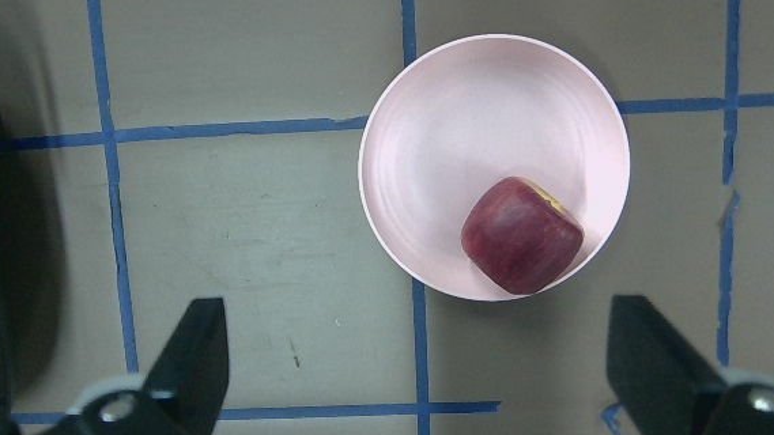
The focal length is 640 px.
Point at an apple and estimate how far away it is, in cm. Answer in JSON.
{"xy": [520, 237], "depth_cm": 41.4}
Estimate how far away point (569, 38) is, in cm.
47.1
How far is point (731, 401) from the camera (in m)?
0.101
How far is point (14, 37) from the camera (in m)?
0.486
